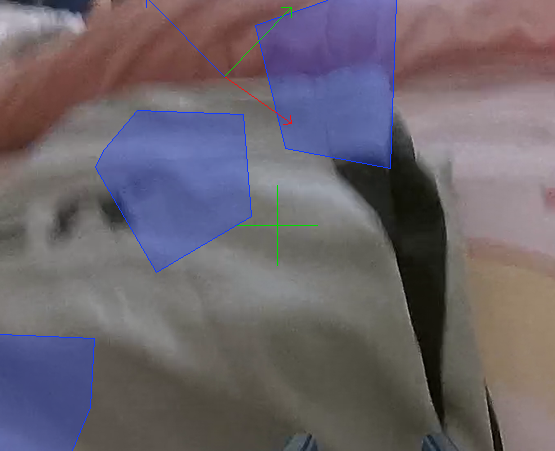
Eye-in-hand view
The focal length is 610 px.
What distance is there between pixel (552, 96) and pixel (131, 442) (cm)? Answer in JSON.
{"answer_cm": 52.2}

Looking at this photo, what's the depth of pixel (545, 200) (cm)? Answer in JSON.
{"answer_cm": 35.3}

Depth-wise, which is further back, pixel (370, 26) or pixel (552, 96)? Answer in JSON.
{"answer": "pixel (370, 26)"}

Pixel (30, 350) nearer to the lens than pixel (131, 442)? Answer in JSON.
{"answer": false}

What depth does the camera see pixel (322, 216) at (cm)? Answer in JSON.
{"answer_cm": 26.0}

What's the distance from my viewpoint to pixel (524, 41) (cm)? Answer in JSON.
{"answer_cm": 69.4}

